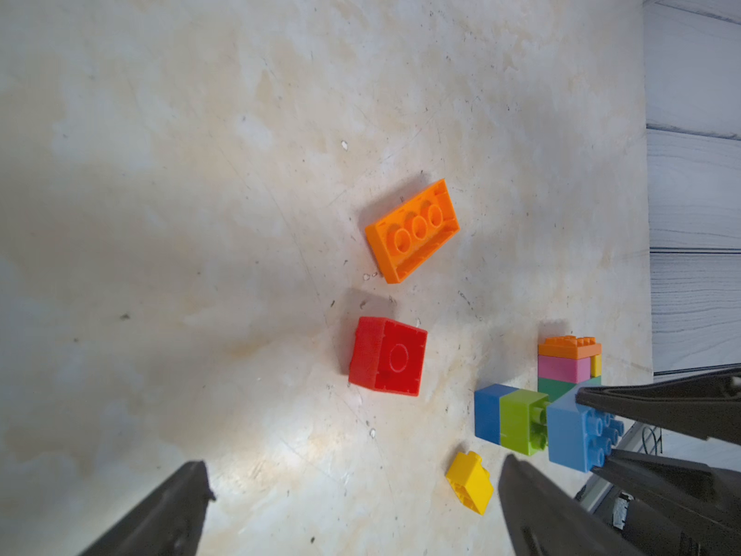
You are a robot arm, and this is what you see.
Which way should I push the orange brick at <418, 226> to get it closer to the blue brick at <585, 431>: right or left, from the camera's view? Right
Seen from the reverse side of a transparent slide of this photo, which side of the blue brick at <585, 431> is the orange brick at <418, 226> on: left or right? Right
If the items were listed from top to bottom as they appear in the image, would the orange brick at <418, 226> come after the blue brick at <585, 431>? No
